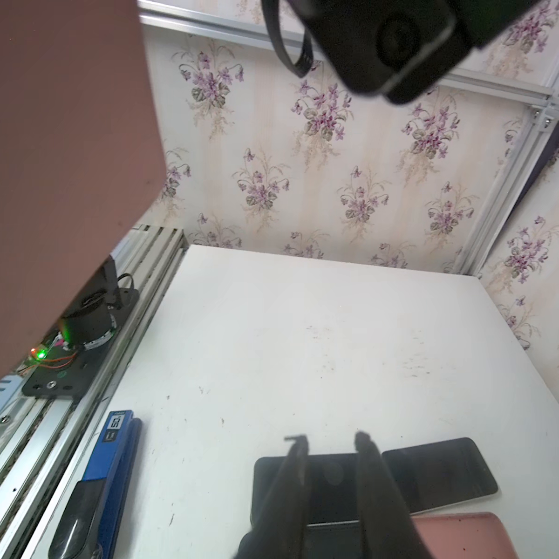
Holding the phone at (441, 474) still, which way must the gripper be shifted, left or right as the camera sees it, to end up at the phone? right
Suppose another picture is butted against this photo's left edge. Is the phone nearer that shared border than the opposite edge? no
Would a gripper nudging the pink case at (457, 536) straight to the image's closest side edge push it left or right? right
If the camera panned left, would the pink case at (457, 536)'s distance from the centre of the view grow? yes
